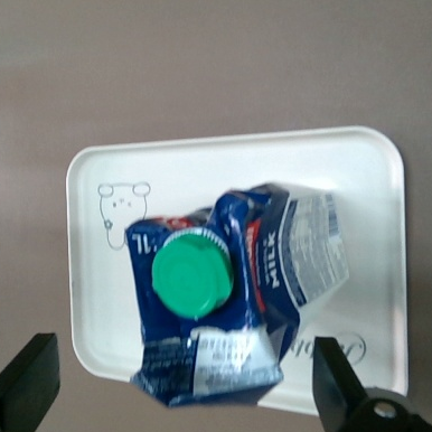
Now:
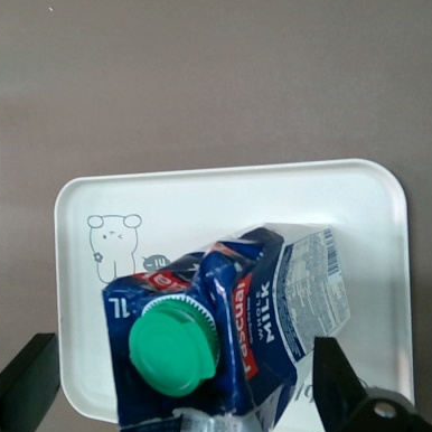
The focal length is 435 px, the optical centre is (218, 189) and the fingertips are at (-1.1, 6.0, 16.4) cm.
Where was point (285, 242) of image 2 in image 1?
[291, 196]
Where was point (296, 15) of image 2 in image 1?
out of view
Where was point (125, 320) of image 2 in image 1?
[147, 256]
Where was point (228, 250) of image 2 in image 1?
[240, 194]
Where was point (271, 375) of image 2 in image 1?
[277, 315]
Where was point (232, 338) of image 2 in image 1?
[245, 266]
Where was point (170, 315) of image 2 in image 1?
[190, 243]
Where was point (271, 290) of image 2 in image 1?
[277, 240]
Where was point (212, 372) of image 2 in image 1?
[228, 292]
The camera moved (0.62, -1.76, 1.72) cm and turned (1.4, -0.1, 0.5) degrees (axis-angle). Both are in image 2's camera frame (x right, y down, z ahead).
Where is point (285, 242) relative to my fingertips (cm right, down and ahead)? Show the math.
Match in image 1: (291, 196)
Lens distortion: small
With the camera's turn undone = (291, 196) rotated by (-1.4, 0.1, -0.5) degrees = (292, 206)
Shift in y = 206 - 242 = -36 px
Pixels from centre = 206 - 189 = 17 px
Depth = (focal length · move down - pixels from centre · move ahead) / shift = (435 · (-1.76) - 17 · 1.72) / (-36) = (-765.6 - 29.24) / (-36) = -794.84 / (-36) = 22.1 cm
Right of the camera = (x - centre x) · depth / focal length = (285 - 218) · 22.1 / 435 = 3.4 cm
Down from the camera = (y - centre y) · depth / focal length = (242 - 189) · 22.1 / 435 = 2.7 cm
From the fingertips = (right, down, depth) - fingertips = (3.4, 2.7, 22.1) - (-1.1, 6.0, 16.4) = (4.5, -3.3, 5.7) cm
Between the fingers? no
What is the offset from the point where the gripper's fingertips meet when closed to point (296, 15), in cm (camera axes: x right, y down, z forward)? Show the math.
Match in image 1: out of view, so can't triangulate
Estimated depth ≈ 33.3 cm
Right of the camera ≈ 6.0 cm
Down from the camera ≈ -13.5 cm
From the fingertips = (right, down, depth) - fingertips = (6.0, -13.5, 33.3) - (-1.1, 6.0, 16.4) = (7.1, -19.5, 16.9) cm
Between the fingers? no
